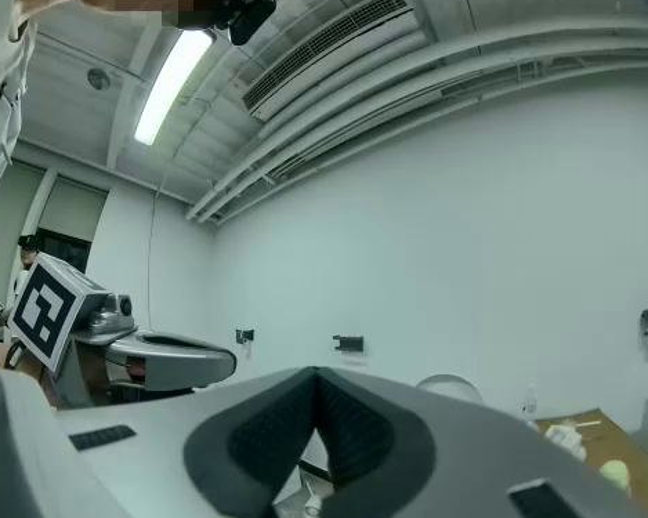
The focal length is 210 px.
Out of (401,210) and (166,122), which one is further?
(166,122)

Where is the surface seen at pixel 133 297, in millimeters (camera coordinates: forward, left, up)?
(1872, 2207, -443)

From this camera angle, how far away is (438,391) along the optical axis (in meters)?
0.689

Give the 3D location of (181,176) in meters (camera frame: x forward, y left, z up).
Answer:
(2.259, 1.823, 1.076)

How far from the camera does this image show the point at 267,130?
156.5 centimetres

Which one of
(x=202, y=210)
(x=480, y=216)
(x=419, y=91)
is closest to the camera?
(x=480, y=216)

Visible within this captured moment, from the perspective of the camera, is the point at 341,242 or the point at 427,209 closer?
the point at 427,209

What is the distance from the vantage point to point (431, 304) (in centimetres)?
102.8

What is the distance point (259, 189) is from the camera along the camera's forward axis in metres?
2.346

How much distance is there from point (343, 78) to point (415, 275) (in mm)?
1437

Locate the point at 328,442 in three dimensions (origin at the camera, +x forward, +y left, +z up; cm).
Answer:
(8.6, -0.3, -9.4)

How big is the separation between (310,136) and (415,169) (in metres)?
0.819

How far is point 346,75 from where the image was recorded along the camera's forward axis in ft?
3.906

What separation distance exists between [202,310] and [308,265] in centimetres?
187.0

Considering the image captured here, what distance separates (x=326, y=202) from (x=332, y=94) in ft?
2.681

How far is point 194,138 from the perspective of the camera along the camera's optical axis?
178.7 centimetres

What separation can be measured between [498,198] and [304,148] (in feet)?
4.621

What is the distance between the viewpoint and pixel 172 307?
2219mm

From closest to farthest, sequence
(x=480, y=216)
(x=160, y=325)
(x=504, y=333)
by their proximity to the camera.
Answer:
(x=504, y=333) < (x=480, y=216) < (x=160, y=325)

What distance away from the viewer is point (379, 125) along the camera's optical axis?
1441mm

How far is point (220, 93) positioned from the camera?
1.375m

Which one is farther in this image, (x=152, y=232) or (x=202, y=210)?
(x=202, y=210)

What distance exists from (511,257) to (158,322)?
3252 mm
